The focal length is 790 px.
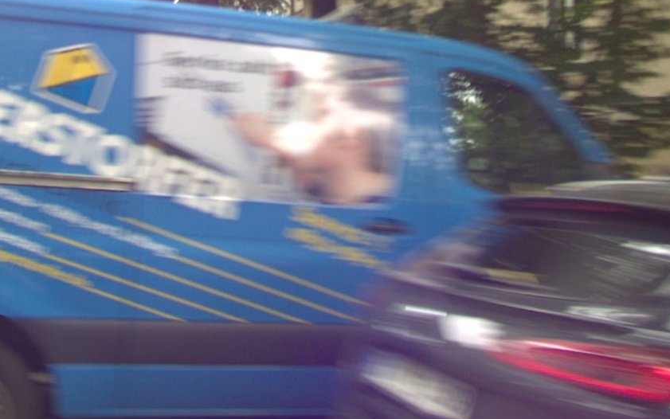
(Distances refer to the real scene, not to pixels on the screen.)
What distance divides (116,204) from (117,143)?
28 centimetres

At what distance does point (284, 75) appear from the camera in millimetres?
3907

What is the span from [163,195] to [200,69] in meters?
0.62

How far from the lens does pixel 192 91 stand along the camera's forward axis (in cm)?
370

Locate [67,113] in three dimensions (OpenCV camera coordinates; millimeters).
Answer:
(-1213, -418, 3464)

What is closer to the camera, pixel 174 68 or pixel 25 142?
pixel 25 142

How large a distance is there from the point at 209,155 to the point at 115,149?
45 cm

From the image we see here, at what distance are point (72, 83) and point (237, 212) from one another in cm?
97

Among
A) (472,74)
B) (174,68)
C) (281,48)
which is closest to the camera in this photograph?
(174,68)

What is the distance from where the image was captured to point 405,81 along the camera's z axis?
13.7 feet

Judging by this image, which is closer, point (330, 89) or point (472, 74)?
point (330, 89)

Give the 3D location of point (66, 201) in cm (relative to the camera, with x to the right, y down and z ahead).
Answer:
(-119, -3, 342)

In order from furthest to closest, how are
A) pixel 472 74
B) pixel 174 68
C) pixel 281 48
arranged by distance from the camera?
1. pixel 472 74
2. pixel 281 48
3. pixel 174 68

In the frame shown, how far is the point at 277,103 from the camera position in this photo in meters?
3.88

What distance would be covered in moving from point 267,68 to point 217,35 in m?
0.29

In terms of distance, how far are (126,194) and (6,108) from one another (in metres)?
0.66

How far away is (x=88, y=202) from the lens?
11.3 feet

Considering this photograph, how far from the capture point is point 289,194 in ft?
12.7

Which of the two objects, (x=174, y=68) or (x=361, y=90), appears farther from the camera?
(x=361, y=90)

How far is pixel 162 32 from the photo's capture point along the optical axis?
3.68 metres

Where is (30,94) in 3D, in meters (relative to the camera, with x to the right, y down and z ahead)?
(-1.36, -0.50, 3.39)

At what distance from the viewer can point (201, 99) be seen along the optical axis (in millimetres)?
3708

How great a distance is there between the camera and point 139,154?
358 cm
